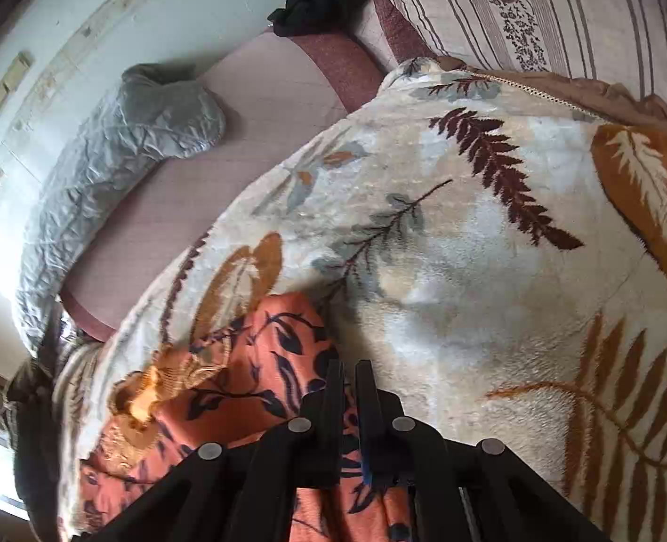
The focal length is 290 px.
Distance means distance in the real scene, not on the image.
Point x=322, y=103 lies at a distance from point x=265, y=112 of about 8.9 cm.
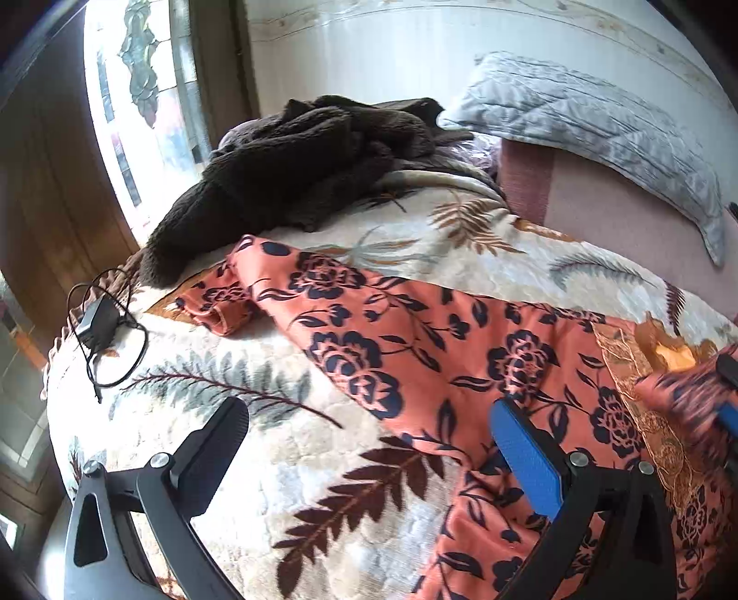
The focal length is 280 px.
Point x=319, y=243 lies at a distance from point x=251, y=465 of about 27.3 cm.
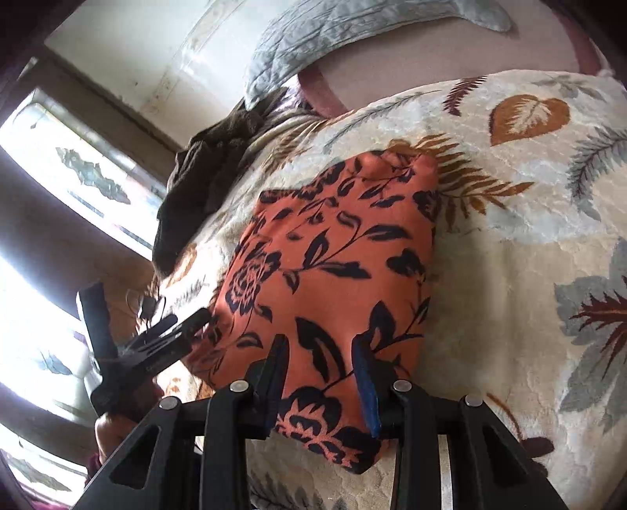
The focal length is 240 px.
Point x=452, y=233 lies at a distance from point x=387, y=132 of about 21.9 cm.
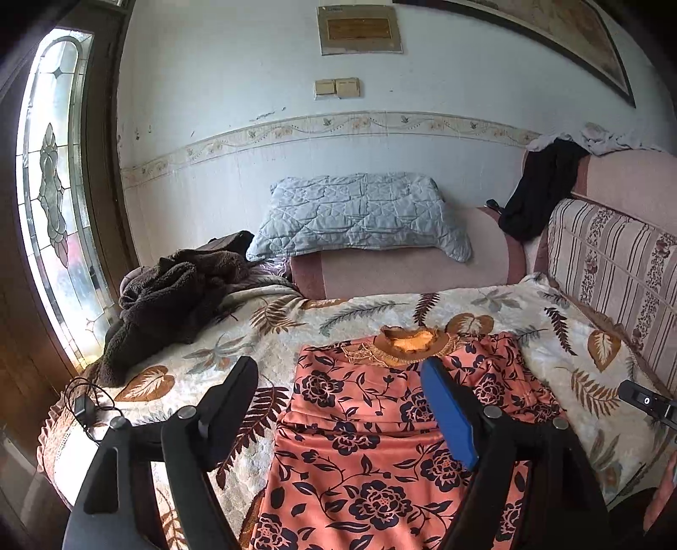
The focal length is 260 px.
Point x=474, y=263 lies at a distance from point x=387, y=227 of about 31.3 cm.
